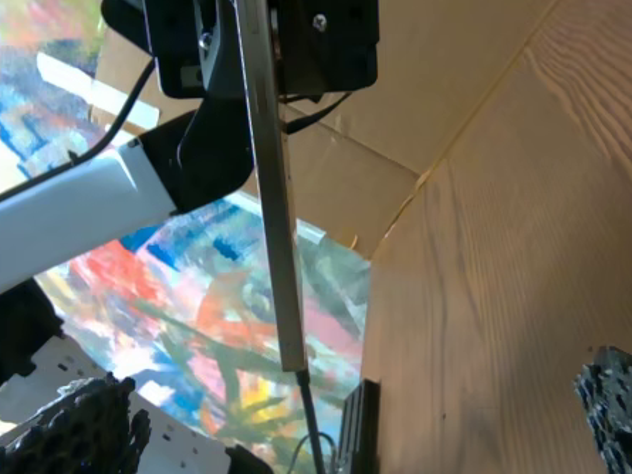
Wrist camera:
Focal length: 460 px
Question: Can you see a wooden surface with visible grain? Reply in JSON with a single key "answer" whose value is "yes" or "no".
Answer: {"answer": "yes"}

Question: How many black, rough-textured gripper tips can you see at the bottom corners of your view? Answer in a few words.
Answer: Two gripper tips

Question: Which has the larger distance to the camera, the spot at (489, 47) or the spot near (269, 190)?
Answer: the spot at (489, 47)

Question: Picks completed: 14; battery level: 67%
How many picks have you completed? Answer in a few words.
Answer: 14 picks

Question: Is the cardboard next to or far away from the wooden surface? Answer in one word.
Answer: Next

